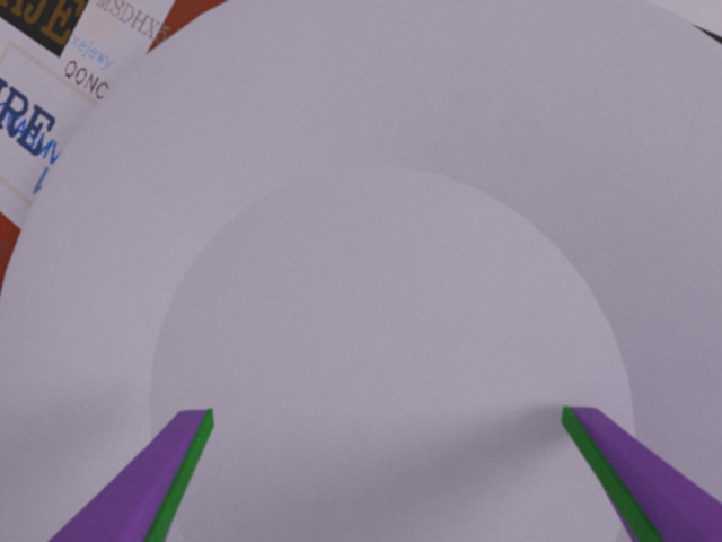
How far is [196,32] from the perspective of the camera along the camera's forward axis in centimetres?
14.7

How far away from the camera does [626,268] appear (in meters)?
0.121

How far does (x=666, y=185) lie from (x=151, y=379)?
152 millimetres

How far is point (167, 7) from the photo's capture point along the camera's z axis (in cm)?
17.3

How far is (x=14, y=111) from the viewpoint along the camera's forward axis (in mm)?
192

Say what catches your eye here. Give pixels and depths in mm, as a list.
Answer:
- plate (425, 278): 139 mm

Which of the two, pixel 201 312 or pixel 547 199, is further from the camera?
pixel 201 312

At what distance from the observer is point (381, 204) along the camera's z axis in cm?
14.3

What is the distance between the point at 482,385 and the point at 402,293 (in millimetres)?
32

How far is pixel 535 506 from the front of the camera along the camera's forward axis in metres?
0.127

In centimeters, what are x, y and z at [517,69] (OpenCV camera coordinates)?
(3.8, -4.9, 12.5)

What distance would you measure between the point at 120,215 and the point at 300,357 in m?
0.072

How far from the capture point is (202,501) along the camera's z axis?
0.510ft

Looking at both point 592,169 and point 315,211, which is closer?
point 592,169

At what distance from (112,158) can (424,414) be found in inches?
4.71

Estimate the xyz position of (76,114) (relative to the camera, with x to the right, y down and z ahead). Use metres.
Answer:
(-0.101, -0.055, 0.183)

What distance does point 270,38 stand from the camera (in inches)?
5.65
